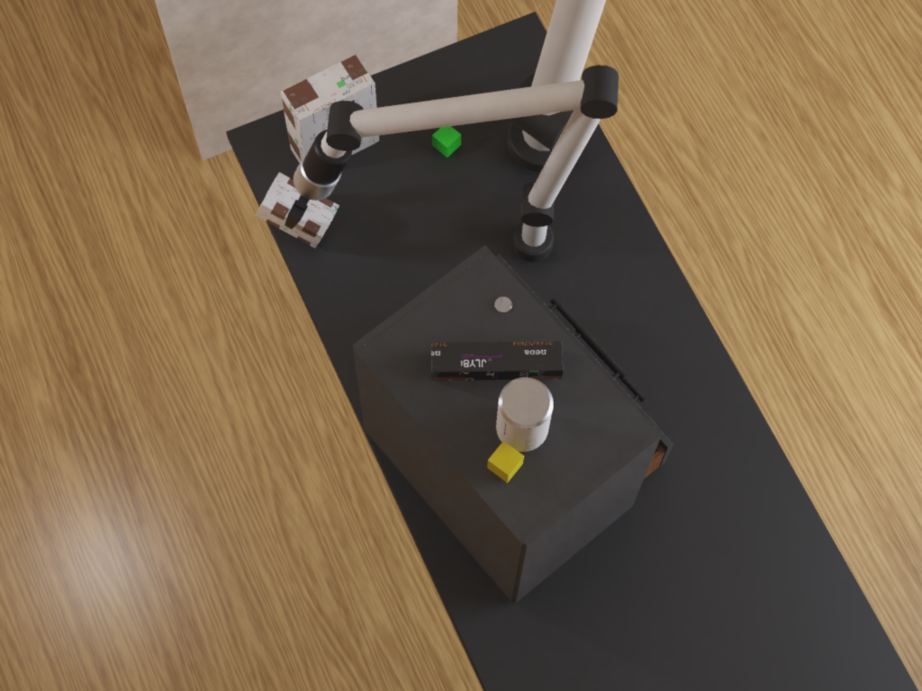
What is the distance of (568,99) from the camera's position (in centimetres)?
224.6

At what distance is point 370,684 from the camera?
313.5 cm

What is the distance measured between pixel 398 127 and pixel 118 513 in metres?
1.30

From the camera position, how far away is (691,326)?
8.784 feet

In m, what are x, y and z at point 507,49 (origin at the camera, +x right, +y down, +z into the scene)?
(0.085, -0.544, 2.879)

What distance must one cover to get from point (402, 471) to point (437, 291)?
15.23 inches

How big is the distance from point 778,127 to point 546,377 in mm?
1604

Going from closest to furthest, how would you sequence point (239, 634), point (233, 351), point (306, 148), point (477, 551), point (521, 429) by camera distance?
point (521, 429)
point (477, 551)
point (306, 148)
point (239, 634)
point (233, 351)

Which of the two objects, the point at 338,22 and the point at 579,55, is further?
the point at 338,22

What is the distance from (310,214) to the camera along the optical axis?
2.64 metres

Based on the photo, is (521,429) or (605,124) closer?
(521,429)

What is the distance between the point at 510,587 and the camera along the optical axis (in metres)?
2.42

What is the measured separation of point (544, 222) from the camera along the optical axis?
2.58 metres

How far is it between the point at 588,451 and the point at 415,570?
1.09 m

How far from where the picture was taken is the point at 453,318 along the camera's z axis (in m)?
2.29

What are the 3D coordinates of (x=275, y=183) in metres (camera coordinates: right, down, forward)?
(-0.313, -0.274, 2.632)

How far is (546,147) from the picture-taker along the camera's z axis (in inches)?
106.33

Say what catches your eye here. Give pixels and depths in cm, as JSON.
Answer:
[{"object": "block", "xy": [505, 462], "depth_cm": 216.8}, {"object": "box", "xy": [496, 361], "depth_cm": 222.4}]
